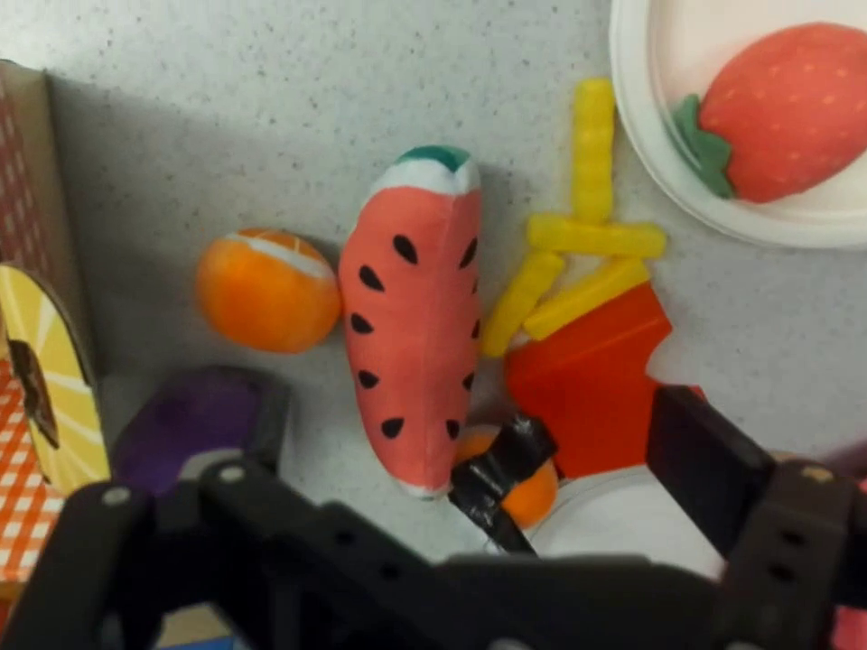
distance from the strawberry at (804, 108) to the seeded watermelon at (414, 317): 12.9 centimetres
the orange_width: 5.3 centimetres
